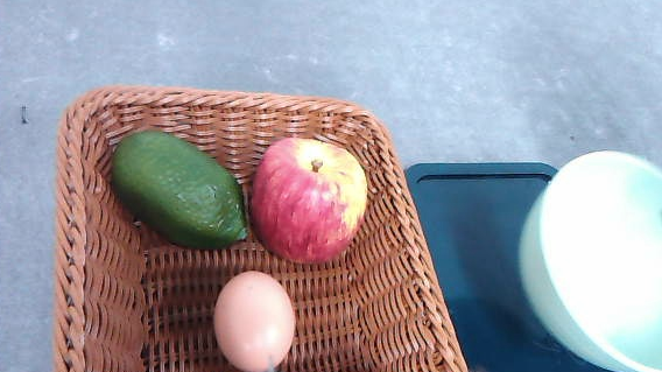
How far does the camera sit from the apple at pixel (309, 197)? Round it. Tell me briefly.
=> In this image, the depth of the apple at pixel (309, 197) is roughly 12 in.
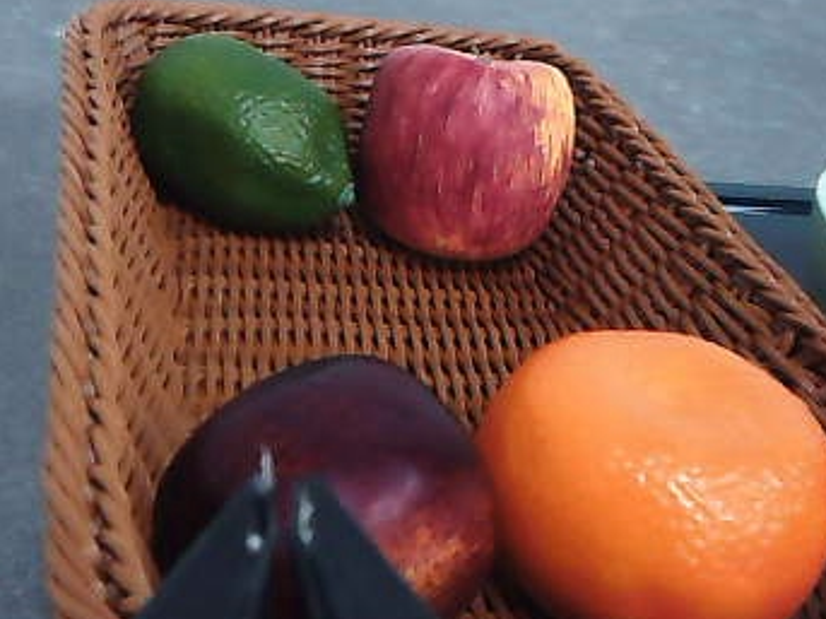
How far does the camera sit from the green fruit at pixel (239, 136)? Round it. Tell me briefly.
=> In this image, the depth of the green fruit at pixel (239, 136) is roughly 14 in.
